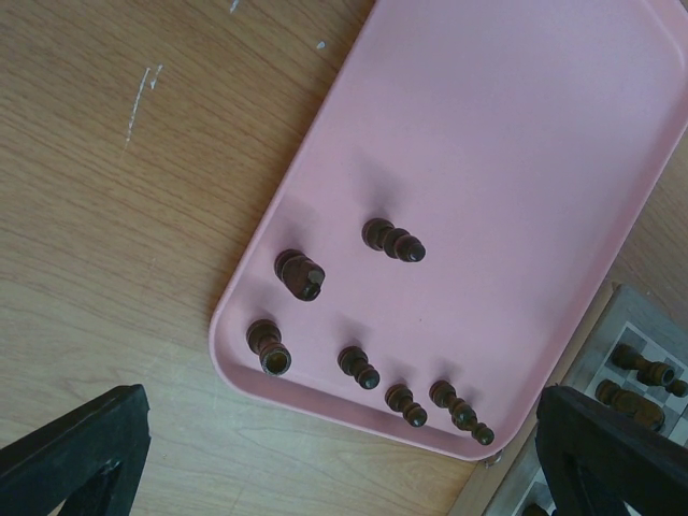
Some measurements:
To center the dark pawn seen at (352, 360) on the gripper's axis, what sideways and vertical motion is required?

You'd move 0.5 centimeters right and 7.1 centimeters down.

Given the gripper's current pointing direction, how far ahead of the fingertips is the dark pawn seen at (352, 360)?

10.9 centimeters.

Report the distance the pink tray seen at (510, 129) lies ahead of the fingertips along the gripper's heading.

I'd say 17.5 centimeters.

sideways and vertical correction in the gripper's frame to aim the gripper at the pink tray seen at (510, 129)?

Shift 9.5 centimeters right and 3.9 centimeters up.

